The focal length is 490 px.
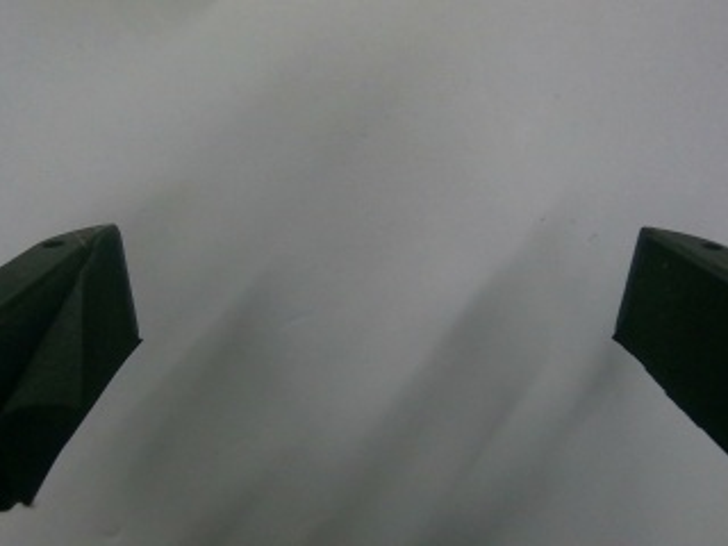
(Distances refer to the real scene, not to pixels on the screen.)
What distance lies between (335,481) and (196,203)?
7.3 cm

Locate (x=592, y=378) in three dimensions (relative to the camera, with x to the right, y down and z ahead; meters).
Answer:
(0.055, 0.025, 0.118)

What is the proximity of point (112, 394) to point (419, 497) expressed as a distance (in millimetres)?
74

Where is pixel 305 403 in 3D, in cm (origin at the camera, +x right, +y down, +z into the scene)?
(-1.3, 3.0, 11.3)

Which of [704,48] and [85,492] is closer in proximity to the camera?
[85,492]

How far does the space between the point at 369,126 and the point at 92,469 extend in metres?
0.10

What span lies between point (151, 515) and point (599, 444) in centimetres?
10.3

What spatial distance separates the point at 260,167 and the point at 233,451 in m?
0.07

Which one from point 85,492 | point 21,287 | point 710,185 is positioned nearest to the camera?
point 21,287

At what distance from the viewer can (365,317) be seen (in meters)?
0.12

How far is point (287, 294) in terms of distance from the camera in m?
0.12

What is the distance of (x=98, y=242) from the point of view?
0.255ft

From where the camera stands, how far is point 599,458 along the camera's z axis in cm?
11.5

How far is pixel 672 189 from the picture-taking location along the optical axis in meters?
0.13

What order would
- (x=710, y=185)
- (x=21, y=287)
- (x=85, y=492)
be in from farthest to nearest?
1. (x=710, y=185)
2. (x=85, y=492)
3. (x=21, y=287)

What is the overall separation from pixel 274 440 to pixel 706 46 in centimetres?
15.4

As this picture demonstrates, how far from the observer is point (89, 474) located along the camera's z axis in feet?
0.35

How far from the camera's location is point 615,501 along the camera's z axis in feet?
0.37

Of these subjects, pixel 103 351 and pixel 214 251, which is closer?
pixel 103 351

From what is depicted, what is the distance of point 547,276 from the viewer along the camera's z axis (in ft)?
0.40

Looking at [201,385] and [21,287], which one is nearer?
[21,287]

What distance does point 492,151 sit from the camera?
4.99 inches

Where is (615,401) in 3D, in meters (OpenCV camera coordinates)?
(0.060, 0.031, 0.118)
